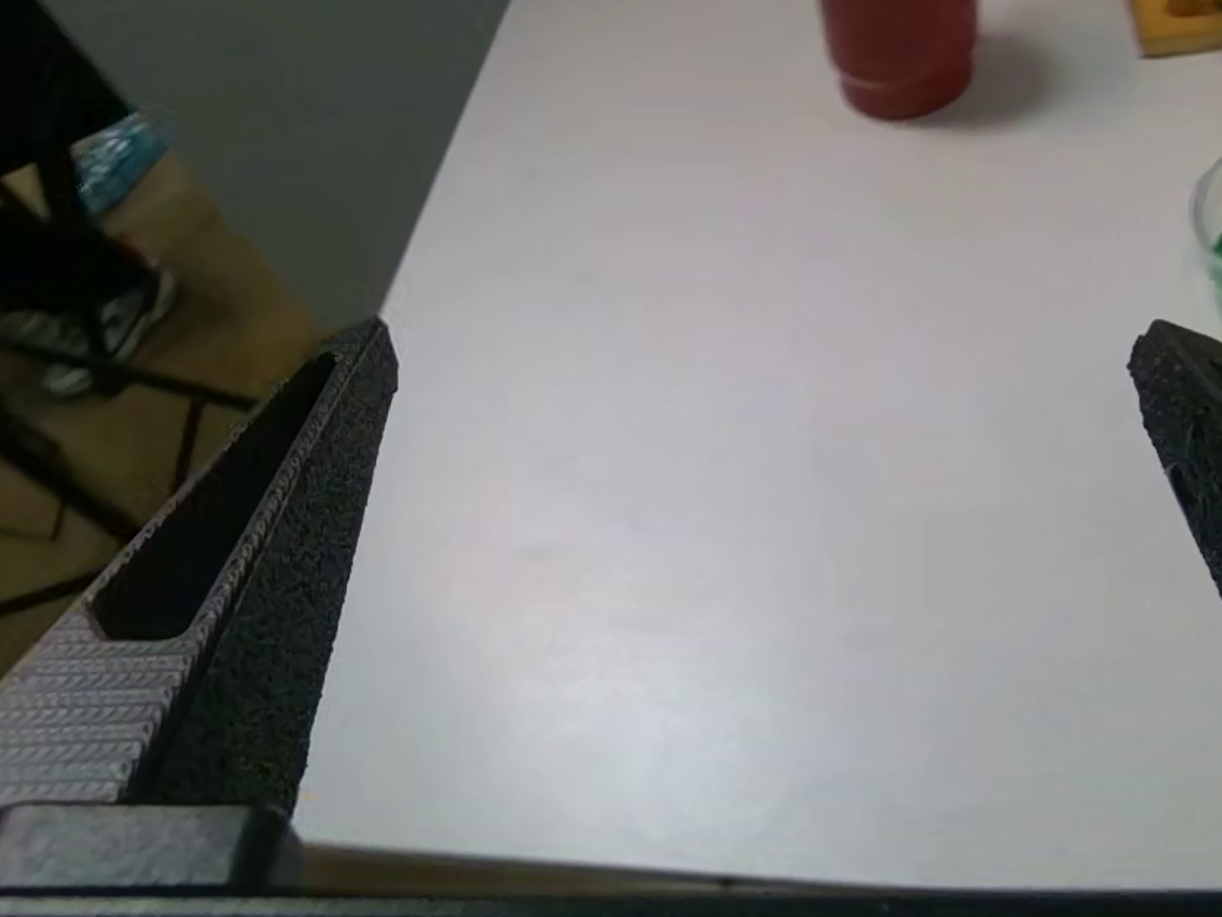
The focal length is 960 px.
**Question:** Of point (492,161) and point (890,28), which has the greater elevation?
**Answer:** point (890,28)

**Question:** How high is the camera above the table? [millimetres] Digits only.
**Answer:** 321

